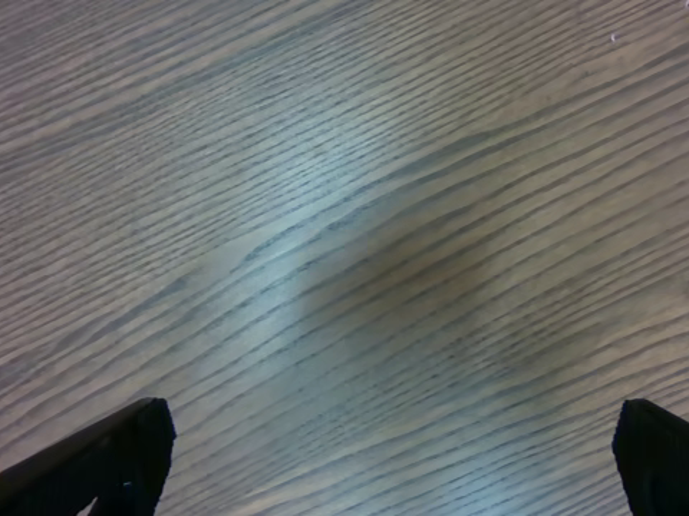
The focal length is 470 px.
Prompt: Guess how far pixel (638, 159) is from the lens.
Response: From the viewpoint of this photo, pixel (638, 159) is 0.228 meters away.

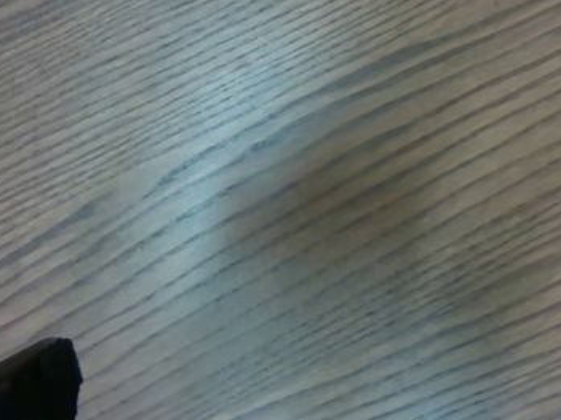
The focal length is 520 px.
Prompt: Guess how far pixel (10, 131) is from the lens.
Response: From the viewpoint of this photo, pixel (10, 131) is 0.242 meters away.

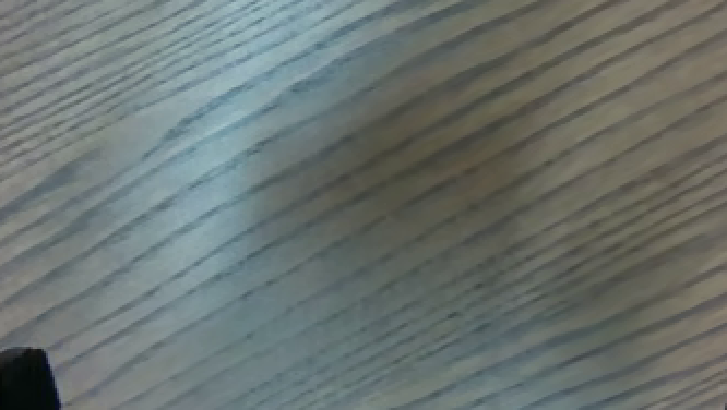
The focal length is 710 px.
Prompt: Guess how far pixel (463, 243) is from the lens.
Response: From the viewpoint of this photo, pixel (463, 243) is 0.247 meters away.

